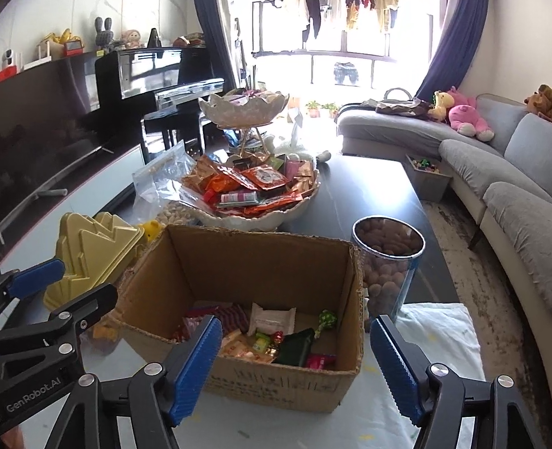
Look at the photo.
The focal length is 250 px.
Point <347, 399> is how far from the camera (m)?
I'd say 0.243 m.
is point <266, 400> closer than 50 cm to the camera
Yes.
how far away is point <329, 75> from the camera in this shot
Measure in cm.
Somewhere near 345.8 cm.
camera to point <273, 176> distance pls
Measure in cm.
Around 50.6 cm.
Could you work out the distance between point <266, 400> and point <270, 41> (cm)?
About 435.0 cm, straight-line.
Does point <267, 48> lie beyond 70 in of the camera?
Yes.
